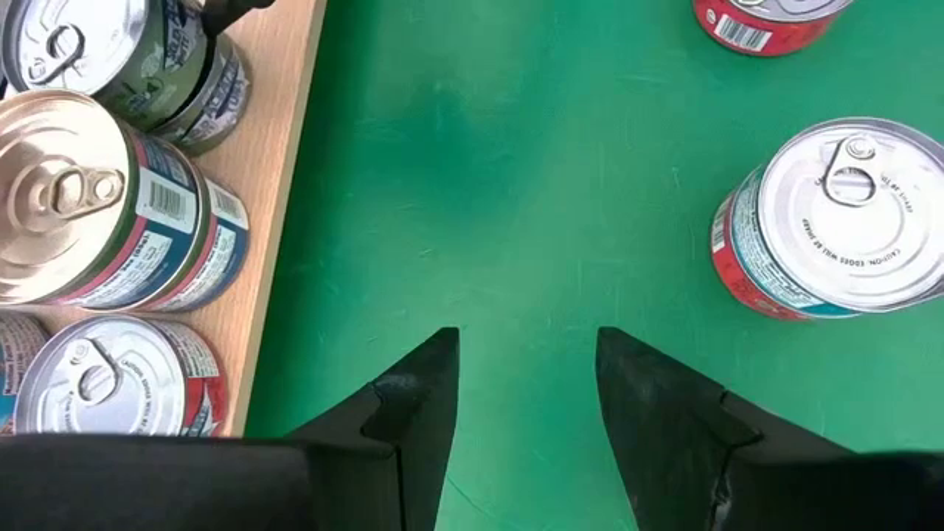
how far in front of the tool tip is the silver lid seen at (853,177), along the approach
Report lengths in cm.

Approx. 11.2 cm.

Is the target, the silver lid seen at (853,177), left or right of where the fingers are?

I'd say right.

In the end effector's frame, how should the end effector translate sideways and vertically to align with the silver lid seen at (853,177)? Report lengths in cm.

You'd move 15.4 cm right and 2.2 cm up.

